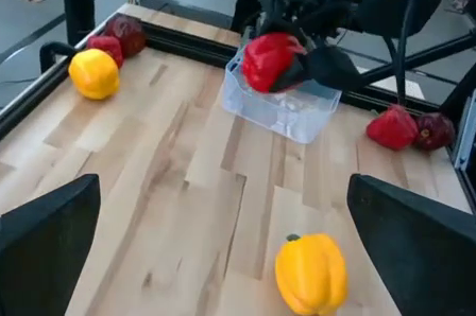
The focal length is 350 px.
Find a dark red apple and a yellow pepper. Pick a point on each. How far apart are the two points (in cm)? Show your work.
Dark red apple: at (437, 128), depth: about 62.1 cm
Yellow pepper: at (311, 278), depth: about 35.4 cm
Offset in the image plane: about 35.5 cm
Depth offset = 62.1 - 35.4 = 26.7 cm
Distance = sqrt(offset in the image plane^2 + depth offset^2) = sqrt(35.5^2 + 26.7^2) = 44.4 cm
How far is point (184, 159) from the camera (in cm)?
53.5
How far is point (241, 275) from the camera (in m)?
0.413
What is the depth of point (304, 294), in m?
0.354
